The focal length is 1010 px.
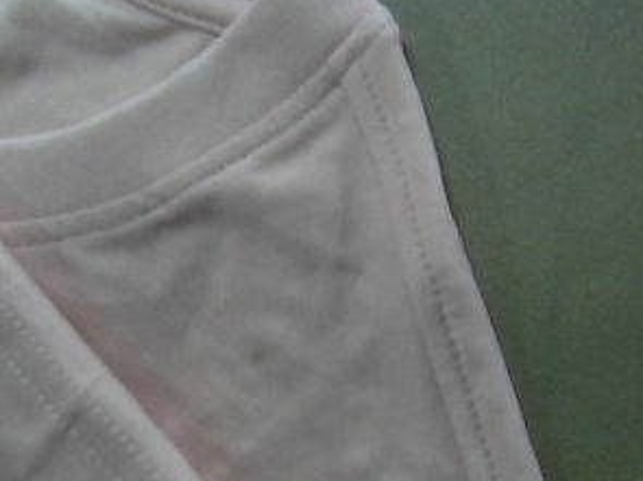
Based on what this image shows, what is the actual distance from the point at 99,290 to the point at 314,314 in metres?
0.042

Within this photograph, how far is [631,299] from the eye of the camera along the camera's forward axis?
0.533 ft

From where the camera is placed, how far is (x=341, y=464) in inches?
6.70

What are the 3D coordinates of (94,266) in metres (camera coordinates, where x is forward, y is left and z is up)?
(0.188, 0.042, -0.005)

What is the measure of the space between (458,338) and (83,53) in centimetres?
8.9

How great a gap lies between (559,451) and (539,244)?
0.034 meters

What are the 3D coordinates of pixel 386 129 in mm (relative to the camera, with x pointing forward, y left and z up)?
(177, -11, 19)

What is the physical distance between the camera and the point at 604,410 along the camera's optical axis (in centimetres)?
16.1

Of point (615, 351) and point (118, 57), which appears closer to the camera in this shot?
point (615, 351)

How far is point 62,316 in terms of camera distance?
0.617ft

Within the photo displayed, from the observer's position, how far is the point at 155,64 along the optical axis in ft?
0.628

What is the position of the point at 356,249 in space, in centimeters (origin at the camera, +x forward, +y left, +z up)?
(17.5, -0.6, -0.2)

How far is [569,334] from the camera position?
0.164m

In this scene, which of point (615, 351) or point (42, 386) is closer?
point (615, 351)

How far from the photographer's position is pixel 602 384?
16.2 cm

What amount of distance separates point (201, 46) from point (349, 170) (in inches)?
1.46

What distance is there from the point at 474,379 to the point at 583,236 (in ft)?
0.098

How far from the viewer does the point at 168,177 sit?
0.186 m

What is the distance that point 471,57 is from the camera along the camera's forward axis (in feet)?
0.577
